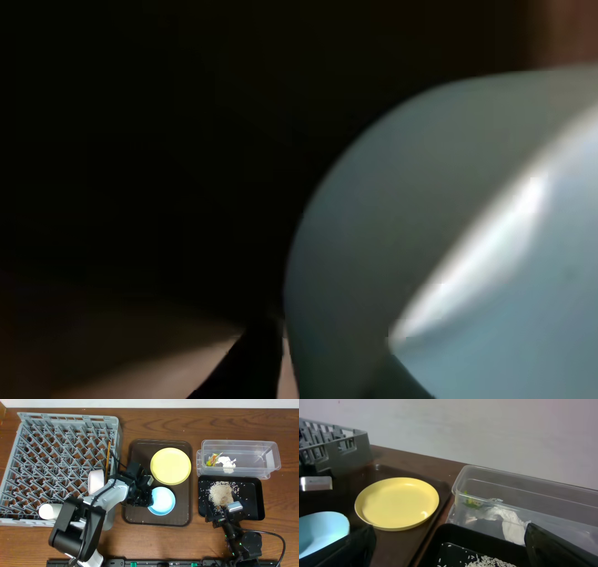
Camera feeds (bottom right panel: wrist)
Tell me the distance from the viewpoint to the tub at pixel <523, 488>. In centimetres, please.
Relative to the camera, the tub at pixel <523, 488> sits at a depth of 34.2 centimetres.
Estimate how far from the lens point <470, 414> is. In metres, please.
The distance from the camera to point <470, 414> is 0.529 metres.
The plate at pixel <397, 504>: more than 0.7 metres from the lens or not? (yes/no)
no
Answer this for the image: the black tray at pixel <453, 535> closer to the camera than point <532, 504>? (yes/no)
yes
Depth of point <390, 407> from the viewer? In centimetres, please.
Point <390, 407> appears at a camera distance of 59.8 centimetres.
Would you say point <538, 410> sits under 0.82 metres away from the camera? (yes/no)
yes
